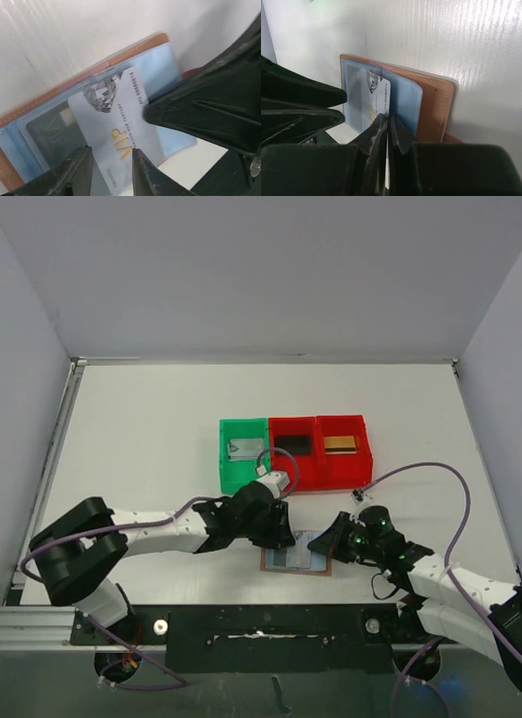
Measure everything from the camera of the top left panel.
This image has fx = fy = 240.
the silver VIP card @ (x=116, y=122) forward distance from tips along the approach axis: 0.03 meters.
